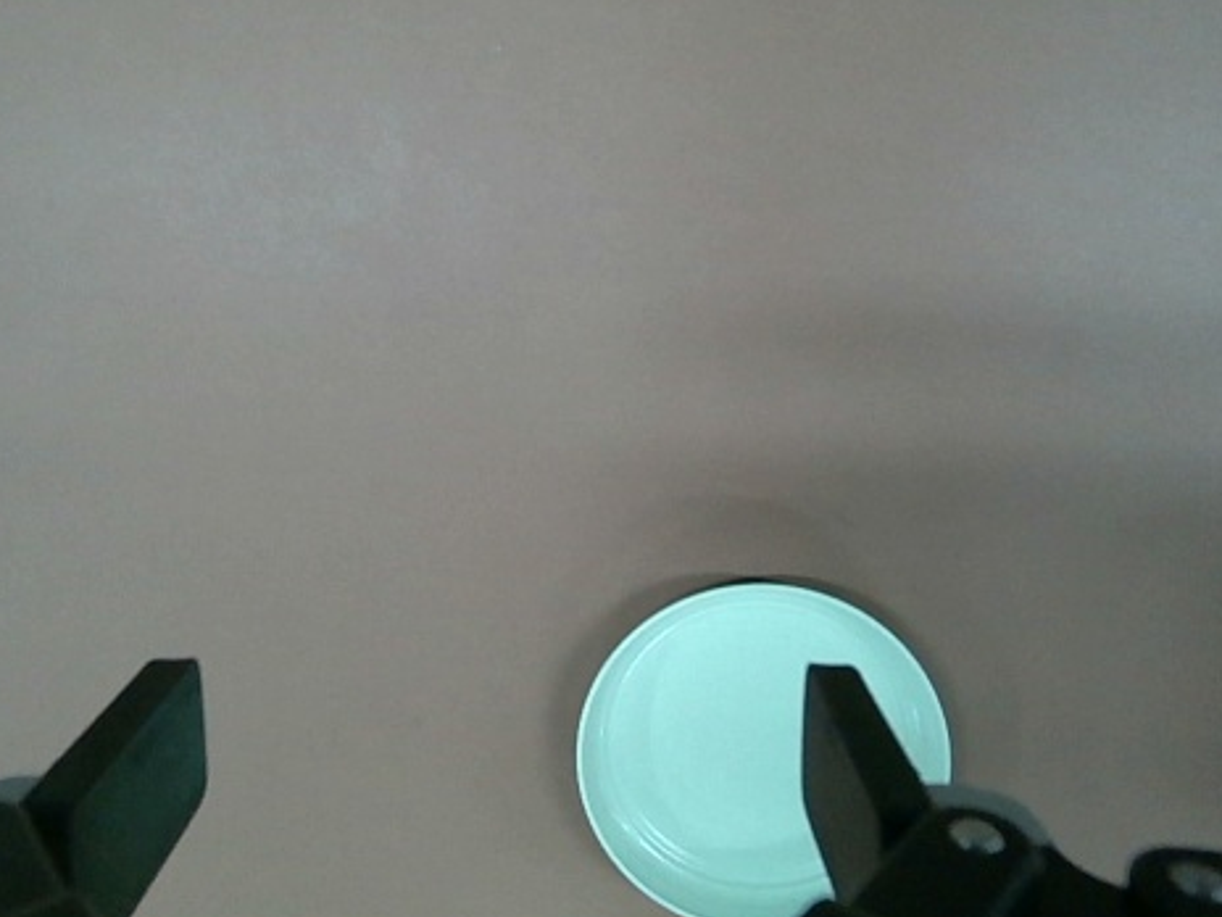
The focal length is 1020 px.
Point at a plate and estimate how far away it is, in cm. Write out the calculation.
Pixel: (691, 744)
Endpoints: (625, 872), (876, 620)
Size in pixels = √((876 - 625)² + (872 - 620)²) = 356 px
True size ≈ 18.7 cm
Distance = focal length · true size / size in pixels = 1020 · 18.7 / 356 = 53.6 cm
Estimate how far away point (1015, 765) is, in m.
0.551
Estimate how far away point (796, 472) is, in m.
0.534
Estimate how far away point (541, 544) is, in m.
0.544
